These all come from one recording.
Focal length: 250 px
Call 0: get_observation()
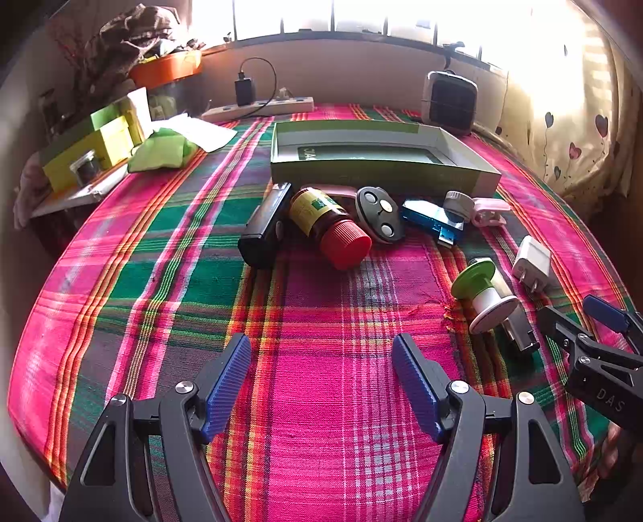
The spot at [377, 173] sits 7.7 in from the camera.
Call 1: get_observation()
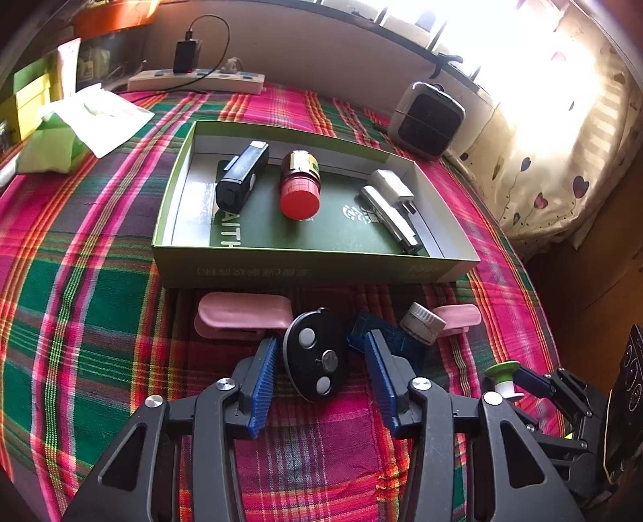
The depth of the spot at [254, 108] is 11.4 in.
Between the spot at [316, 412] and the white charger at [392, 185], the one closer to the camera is the spot at [316, 412].
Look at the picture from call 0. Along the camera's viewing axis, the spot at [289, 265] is 6.3 in out.
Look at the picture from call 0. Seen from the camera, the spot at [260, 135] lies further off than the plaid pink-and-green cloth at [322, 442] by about 9.5 in.
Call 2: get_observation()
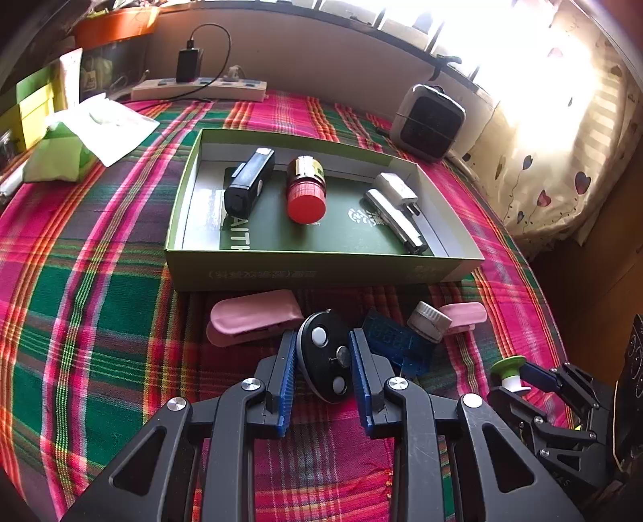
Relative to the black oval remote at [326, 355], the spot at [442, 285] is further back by 3.6 in.
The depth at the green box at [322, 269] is 5.4 in.
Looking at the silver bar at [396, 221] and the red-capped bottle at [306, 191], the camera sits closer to the red-capped bottle.
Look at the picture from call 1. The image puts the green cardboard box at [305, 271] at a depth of 5.3 in.
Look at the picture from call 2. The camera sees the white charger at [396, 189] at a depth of 9.1 in.
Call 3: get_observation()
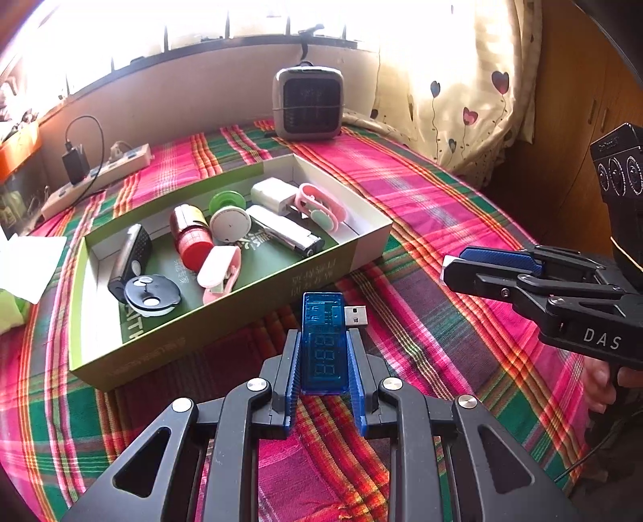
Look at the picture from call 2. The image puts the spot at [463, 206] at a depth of 13.3 in.
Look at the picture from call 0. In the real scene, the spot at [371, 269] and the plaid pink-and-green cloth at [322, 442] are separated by 4.2 in, point to point.
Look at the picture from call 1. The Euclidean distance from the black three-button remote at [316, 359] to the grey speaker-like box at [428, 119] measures 16.5 in.
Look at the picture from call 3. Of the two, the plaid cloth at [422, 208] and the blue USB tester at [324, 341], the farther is the plaid cloth.
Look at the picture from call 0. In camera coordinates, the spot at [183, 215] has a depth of 8.0 in.
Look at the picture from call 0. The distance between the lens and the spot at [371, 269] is 6.2 in.
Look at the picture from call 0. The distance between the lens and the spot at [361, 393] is 4.2 in.
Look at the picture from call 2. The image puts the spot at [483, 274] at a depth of 9.5 in.
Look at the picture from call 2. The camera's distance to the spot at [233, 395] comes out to 2.8 in.
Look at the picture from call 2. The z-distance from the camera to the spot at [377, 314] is 5.7 in.
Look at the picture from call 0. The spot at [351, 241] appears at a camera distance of 5.3 in.
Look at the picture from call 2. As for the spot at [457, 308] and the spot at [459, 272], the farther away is the spot at [459, 272].
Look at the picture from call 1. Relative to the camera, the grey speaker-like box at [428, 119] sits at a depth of 13.1 in.
